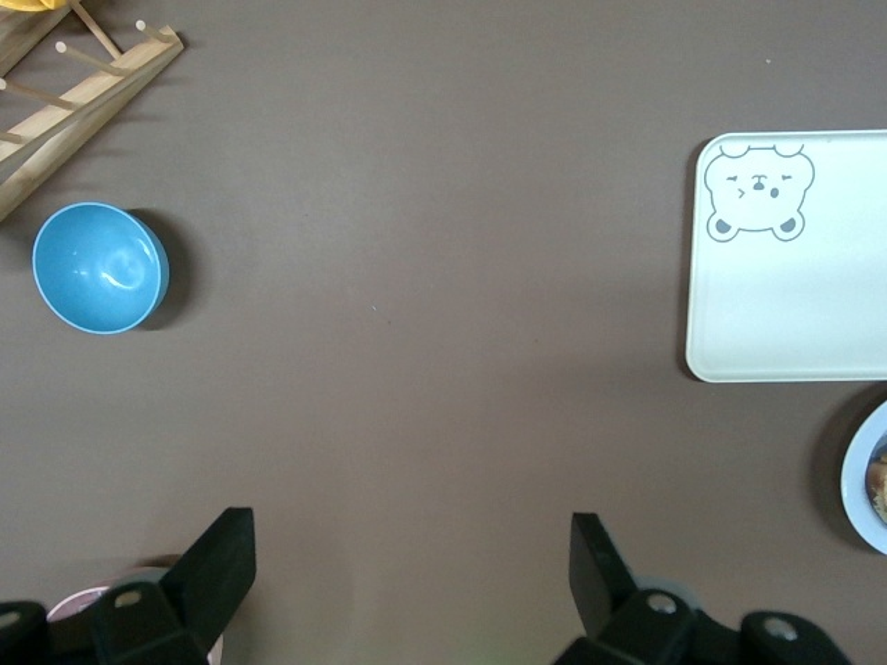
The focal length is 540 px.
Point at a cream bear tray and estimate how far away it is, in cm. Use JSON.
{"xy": [790, 208], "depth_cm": 57.2}
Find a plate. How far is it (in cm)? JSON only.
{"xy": [864, 520], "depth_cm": 59.8}
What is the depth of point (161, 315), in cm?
60.8
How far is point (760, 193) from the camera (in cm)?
57.0
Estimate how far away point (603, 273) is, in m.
0.589
